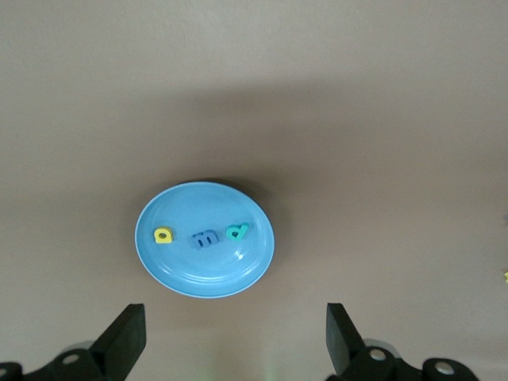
The blue plate is at a depth of 46.9 centimeters.
The blue plate is approximately 19.8 centimeters in width.
